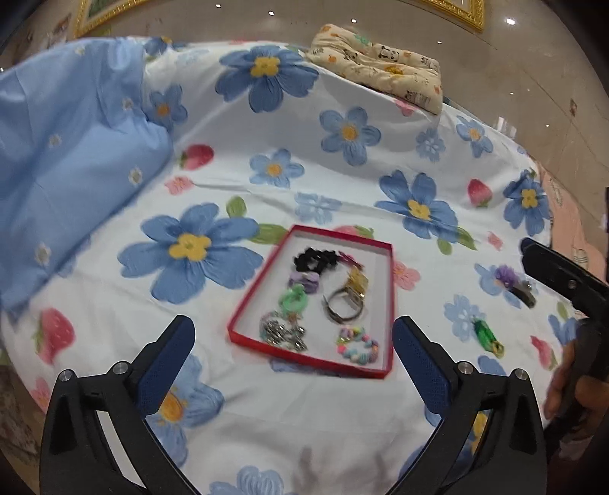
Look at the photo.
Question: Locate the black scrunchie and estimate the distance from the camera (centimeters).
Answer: x=315, y=258, 42.1 cm

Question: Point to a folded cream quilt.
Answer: x=380, y=64

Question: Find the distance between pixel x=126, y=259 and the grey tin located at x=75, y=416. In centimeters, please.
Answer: No grey tin in view, so I can't say.

